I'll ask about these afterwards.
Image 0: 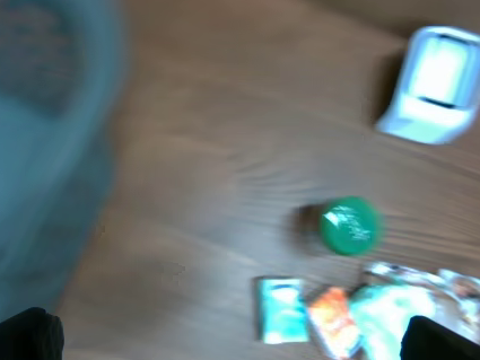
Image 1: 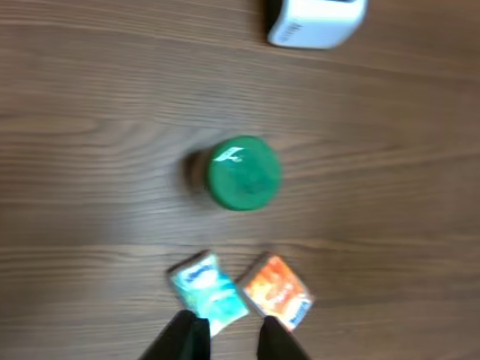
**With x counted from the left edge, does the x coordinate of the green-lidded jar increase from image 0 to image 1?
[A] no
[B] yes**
[A]

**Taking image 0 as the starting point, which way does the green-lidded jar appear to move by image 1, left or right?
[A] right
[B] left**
[B]

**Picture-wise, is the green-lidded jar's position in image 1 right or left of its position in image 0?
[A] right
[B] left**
[B]

